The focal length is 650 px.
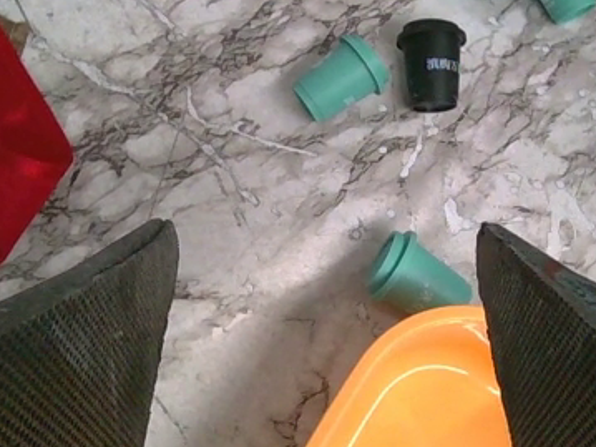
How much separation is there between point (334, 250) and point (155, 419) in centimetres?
11.2

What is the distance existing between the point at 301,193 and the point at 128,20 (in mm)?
139

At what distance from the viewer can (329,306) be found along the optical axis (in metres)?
0.315

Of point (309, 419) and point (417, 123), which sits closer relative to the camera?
point (309, 419)

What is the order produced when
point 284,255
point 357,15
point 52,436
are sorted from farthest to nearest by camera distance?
1. point 357,15
2. point 284,255
3. point 52,436

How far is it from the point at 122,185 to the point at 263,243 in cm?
7.7

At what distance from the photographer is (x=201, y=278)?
31.8 cm

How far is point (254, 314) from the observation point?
12.35 inches

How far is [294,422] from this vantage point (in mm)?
302

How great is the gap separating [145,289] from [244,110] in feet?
0.735

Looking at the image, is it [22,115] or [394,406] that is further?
[22,115]

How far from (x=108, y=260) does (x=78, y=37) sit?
27.0 centimetres

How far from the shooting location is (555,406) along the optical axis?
0.324 ft

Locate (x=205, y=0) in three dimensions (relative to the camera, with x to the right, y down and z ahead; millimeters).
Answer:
(-52, -125, 359)

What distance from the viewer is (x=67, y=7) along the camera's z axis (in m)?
0.357

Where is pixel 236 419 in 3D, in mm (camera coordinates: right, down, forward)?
(-27, 87, 302)

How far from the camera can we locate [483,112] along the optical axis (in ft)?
1.120

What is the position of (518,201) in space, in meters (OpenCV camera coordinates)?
(0.113, -0.011, 0.328)

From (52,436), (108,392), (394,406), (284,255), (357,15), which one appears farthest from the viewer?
(357,15)

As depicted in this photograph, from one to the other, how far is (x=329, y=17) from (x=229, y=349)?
18.6 centimetres

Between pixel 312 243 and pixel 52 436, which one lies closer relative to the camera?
pixel 52 436

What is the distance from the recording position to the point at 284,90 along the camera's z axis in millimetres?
344

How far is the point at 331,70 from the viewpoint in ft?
1.034
